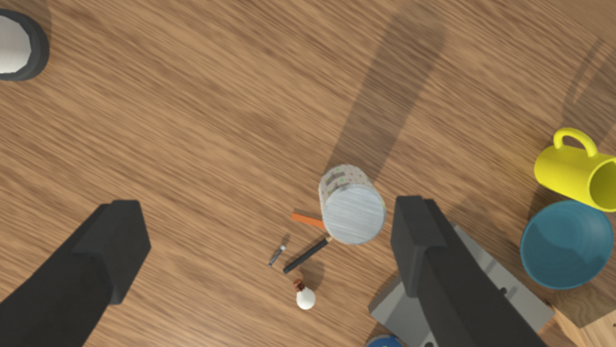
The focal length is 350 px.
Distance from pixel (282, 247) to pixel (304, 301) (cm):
8.4
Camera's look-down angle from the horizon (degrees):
76
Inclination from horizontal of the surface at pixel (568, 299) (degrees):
90
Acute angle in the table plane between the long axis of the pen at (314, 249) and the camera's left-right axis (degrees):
37
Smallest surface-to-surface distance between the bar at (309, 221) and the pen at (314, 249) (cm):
0.5
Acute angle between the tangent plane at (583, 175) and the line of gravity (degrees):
0
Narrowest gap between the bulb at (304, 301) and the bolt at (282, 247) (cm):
4.0
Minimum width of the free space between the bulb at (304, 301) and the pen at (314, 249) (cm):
1.5
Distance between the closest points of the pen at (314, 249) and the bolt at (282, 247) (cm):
1.6
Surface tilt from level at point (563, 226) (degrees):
0
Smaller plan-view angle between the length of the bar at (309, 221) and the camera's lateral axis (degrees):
17
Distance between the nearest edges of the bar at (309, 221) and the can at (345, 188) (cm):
1.8
